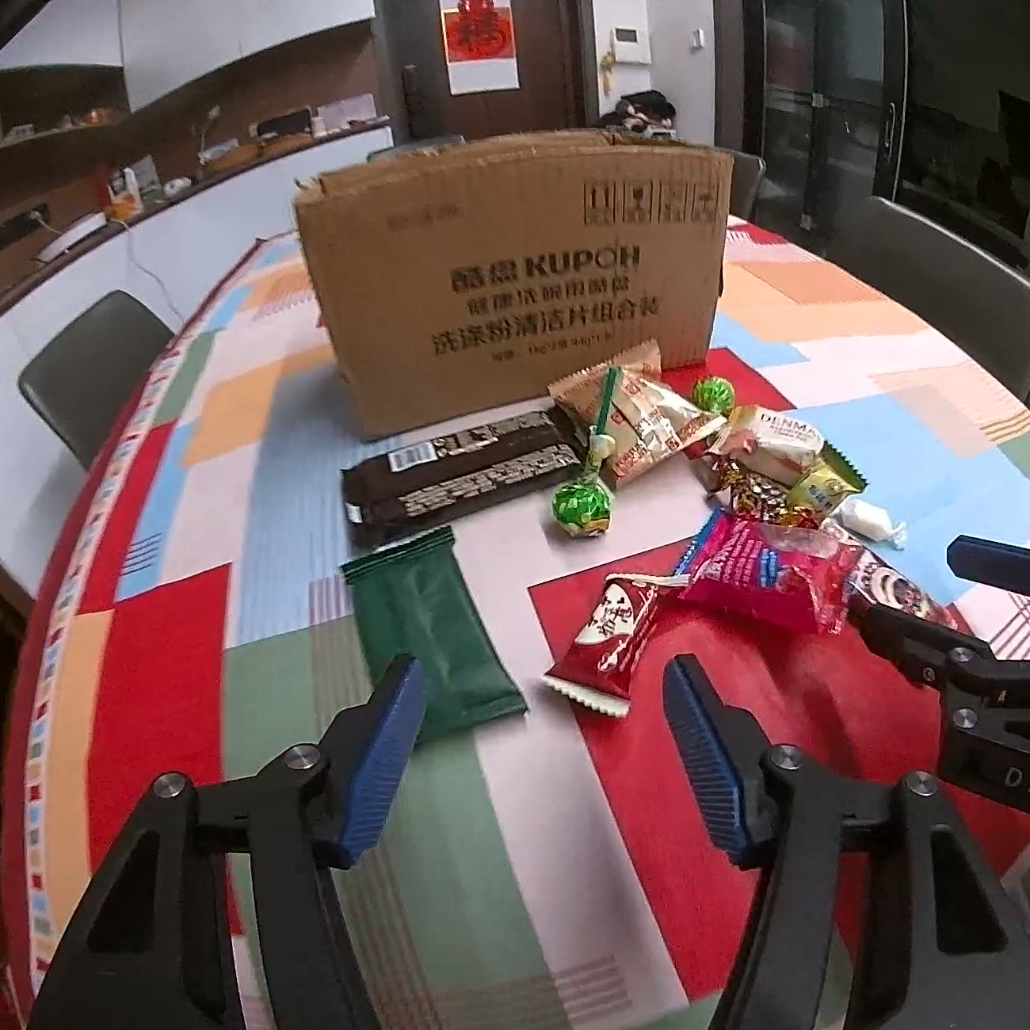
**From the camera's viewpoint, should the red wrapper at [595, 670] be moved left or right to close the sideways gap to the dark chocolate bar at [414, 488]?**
Left.

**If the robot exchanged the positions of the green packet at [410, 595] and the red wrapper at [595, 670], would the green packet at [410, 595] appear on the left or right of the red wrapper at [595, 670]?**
Right.

